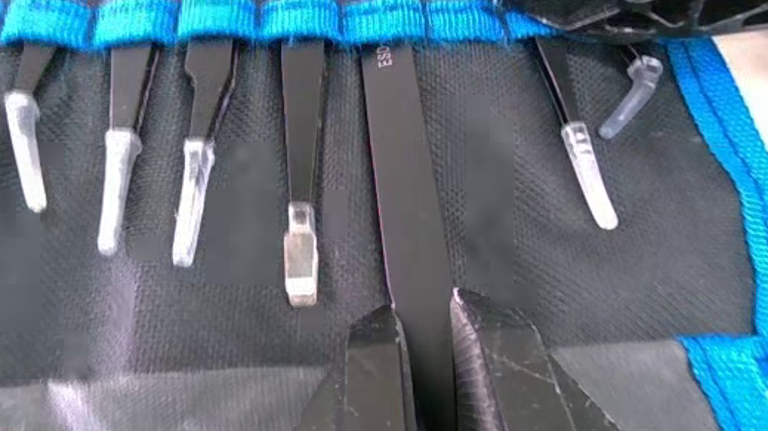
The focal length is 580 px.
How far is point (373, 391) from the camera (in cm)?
7.0
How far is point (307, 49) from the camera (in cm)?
12.5
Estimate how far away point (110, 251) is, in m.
0.109
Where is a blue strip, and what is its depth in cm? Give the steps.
Pixel: (40, 17)
Opposite edges: (6, 17), (88, 22)
Span in the image = sqrt((88 - 6)^2 + (22 - 17)^2) = 82 px
Actual span: about 1.7 cm
Distance = focal length * actual span / span in the image = 580 * 1.7 / 82 = 12.0 cm
